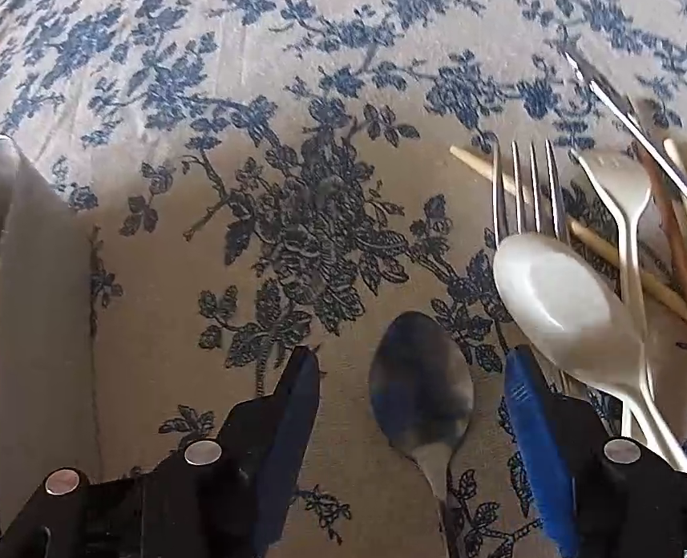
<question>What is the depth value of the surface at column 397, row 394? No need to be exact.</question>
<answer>14cm.</answer>
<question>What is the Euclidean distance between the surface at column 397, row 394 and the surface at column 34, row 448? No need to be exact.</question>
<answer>11cm.</answer>
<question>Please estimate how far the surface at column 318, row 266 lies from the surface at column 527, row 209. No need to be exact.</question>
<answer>8cm.</answer>
